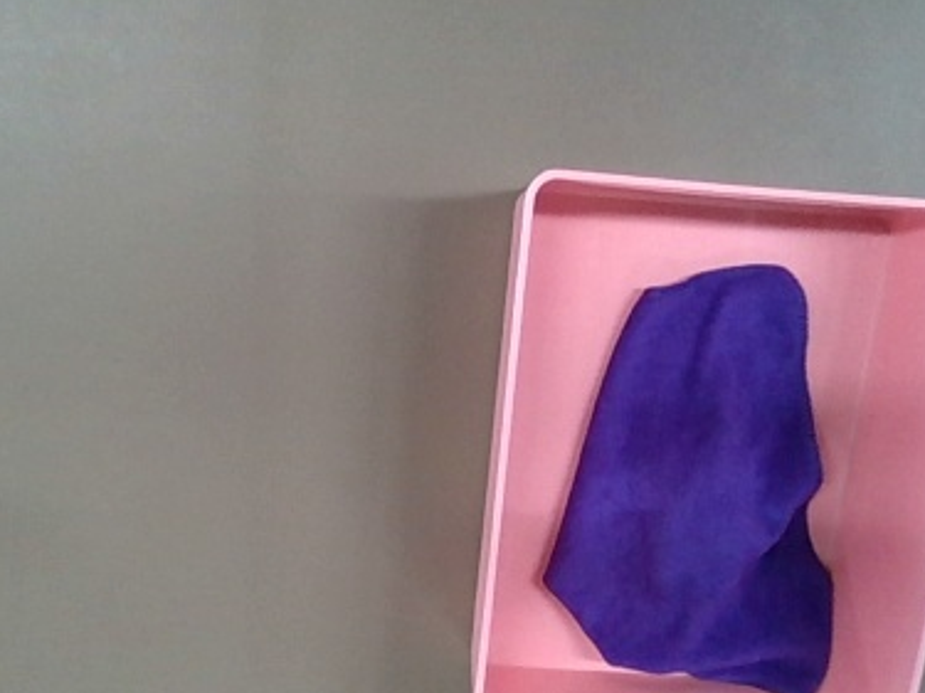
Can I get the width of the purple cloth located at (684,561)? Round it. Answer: 5 inches or so.
